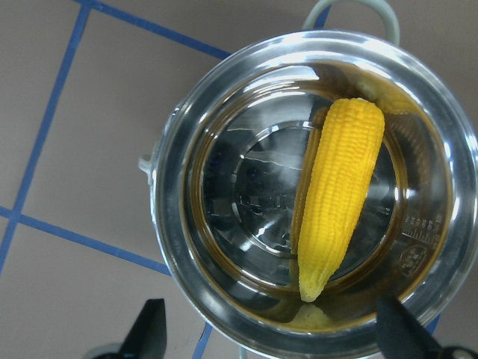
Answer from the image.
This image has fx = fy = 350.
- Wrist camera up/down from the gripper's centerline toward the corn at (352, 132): up
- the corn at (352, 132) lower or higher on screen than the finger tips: higher
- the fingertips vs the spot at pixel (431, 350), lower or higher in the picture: higher
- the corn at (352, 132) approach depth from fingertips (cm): 13.3
